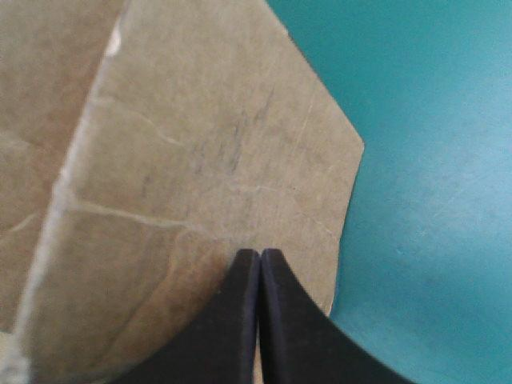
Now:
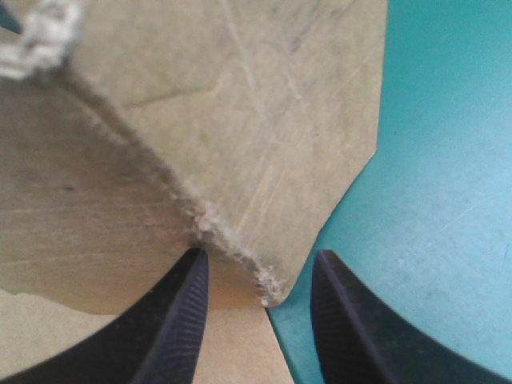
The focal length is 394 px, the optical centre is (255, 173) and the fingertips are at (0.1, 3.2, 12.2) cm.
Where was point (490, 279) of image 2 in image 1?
[486, 260]
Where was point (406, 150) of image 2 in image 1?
[392, 140]
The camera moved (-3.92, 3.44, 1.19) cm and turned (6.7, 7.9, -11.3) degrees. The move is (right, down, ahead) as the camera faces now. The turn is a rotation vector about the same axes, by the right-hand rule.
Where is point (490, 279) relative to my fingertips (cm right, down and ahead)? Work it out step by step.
Same point in image 1: (486, 260)
Lens distortion: small
With the camera's turn undone = (486, 260) rotated by (-6.7, -7.9, 11.3) degrees = (401, 340)
Parallax in x = 401 − 490 = -89 px
Pixels from centre = 401 − 255 = 146 px
Depth = (focal length × move right − pixels from centre × move ahead) / parallax = (394 × (-3.92) − 146 × 1.19) / (-89) = (-1544.48 − 173.74) / (-89) = -1718.22 / (-89) = 19.3 cm
Right of the camera ≈ 11.4 cm
Down from the camera ≈ 5.1 cm
Offset = (right, down, depth) − fingertips = (11.4, 5.1, 19.3) − (0.1, 3.2, 12.2) = (11.3, 1.9, 7.1) cm
Would the fingertips close on that exact spot? no
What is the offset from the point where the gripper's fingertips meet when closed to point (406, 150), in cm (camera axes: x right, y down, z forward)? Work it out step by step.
Same point in image 1: (392, 140)
Lens distortion: small
With the camera's turn undone = (392, 140) rotated by (-6.7, -7.9, 11.3) degrees = (333, 208)
Parallax in x = 333 − 406 = -73 px
Pixels from centre = 333 − 255 = 78 px
Depth = (focal length × move right − pixels from centre × move ahead) / parallax = (394 × (-3.92) − 78 × 1.19) / (-73) = (-1544.48 − 92.82) / (-73) = -1637.3 / (-73) = 22.4 cm
Right of the camera = (x − centre x) × depth / focal length = (406 − 255) × 22.4 / 394 = 8.6 cm
Down from the camera = (y − centre y) × depth / focal length = (150 − 173) × 22.4 / 394 = -1.3 cm
Offset = (right, down, depth) − fingertips = (8.6, -1.3, 22.4) − (0.1, 3.2, 12.2) = (8.5, -4.5, 10.2) cm
Would the fingertips close on that exact spot? no
